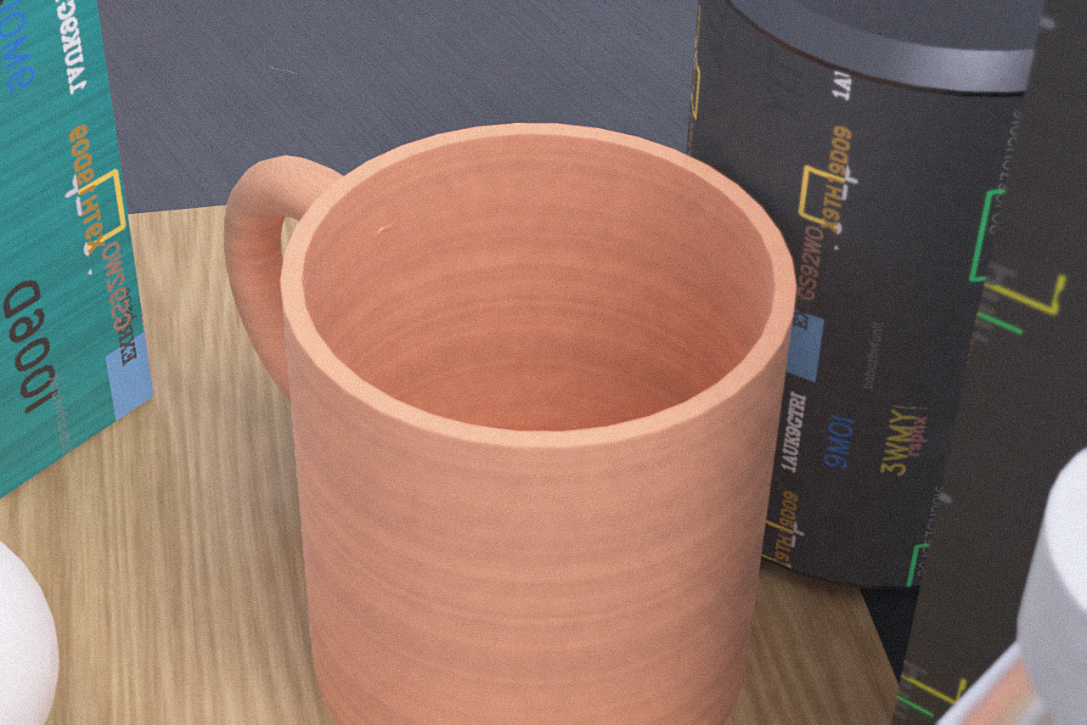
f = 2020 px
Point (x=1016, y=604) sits 0.249 meters from the camera.
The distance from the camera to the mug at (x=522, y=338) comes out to 0.344 meters.
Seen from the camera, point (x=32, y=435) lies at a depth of 0.363 meters.
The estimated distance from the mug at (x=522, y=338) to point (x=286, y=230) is 0.099 meters.
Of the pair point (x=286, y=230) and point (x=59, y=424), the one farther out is point (x=286, y=230).
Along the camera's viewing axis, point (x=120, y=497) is 0.366 meters out.
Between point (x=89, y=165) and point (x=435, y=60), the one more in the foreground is point (x=89, y=165).
